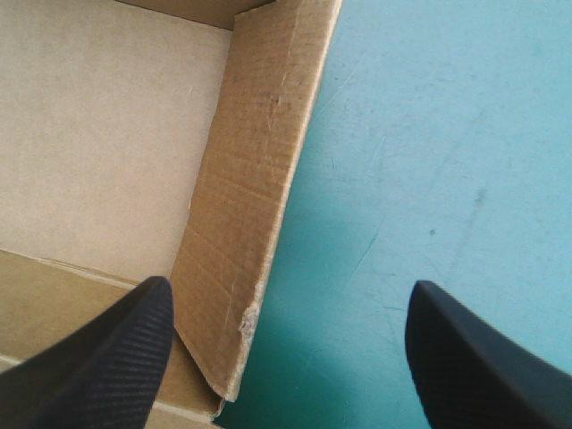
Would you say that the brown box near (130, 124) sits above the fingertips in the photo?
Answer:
Yes.
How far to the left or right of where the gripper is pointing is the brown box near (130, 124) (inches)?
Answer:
Left by 4.0 in.
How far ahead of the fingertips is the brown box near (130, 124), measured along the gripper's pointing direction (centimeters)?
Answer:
18.1 cm.
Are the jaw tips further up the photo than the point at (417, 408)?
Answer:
Yes.
